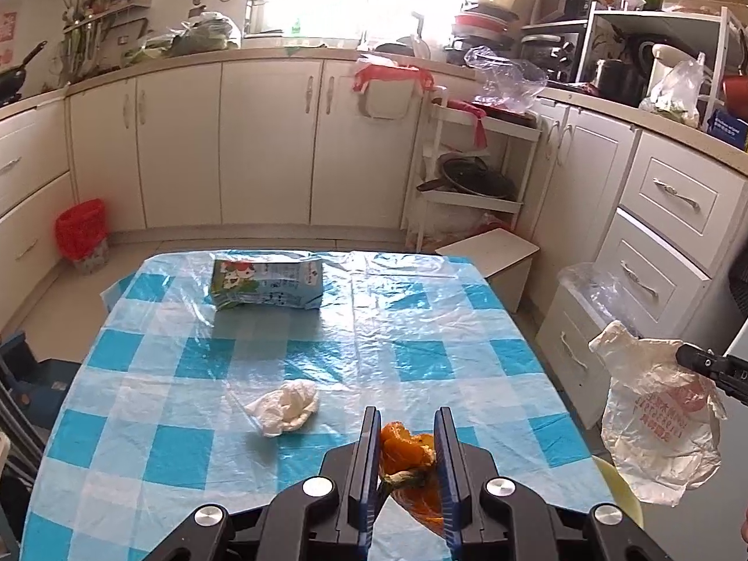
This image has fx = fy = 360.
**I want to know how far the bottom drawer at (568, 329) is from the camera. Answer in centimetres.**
84.0 centimetres

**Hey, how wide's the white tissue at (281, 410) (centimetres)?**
3.6 centimetres

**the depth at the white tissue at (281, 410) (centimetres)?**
26.7 centimetres

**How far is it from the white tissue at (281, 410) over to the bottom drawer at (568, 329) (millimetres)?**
773 millimetres

